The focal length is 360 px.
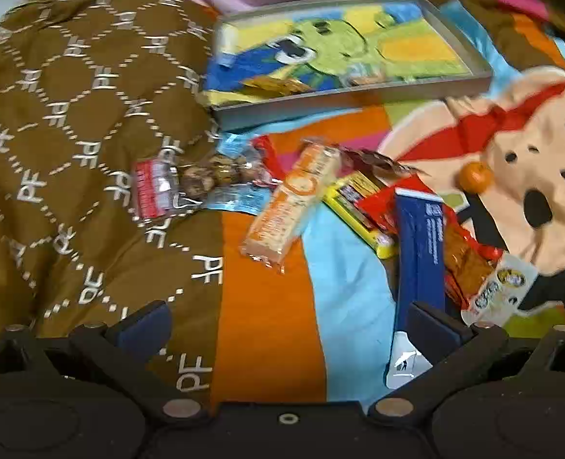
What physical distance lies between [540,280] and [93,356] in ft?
1.016

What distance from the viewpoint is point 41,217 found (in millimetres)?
288

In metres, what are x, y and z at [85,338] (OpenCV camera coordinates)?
(-0.054, 0.030, 0.085)

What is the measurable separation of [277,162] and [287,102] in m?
0.077

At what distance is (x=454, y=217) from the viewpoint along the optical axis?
310 mm

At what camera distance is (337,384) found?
0.213 meters

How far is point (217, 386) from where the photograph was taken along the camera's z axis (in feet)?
0.677

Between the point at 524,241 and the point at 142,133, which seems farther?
the point at 142,133

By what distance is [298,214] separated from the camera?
30.7 cm

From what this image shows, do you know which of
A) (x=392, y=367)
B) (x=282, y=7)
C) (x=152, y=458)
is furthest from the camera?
(x=282, y=7)

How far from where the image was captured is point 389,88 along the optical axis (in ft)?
1.229

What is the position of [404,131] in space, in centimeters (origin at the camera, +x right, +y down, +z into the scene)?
(13.8, -11.1, 38.5)

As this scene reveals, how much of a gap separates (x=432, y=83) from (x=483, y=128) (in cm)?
8.1

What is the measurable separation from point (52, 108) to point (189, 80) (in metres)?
0.167

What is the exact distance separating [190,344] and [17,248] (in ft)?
0.528

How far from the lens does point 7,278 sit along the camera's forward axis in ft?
0.648

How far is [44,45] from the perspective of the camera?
1.127 ft

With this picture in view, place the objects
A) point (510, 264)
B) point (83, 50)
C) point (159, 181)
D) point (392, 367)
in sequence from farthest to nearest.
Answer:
1. point (83, 50)
2. point (159, 181)
3. point (510, 264)
4. point (392, 367)

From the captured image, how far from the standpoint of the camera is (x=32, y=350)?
6.9 centimetres

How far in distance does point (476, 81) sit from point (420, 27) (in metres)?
0.184

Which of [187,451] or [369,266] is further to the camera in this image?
[369,266]

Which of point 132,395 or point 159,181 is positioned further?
point 159,181

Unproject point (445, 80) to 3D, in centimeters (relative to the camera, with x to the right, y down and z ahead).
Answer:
(19.2, -17.5, 37.0)
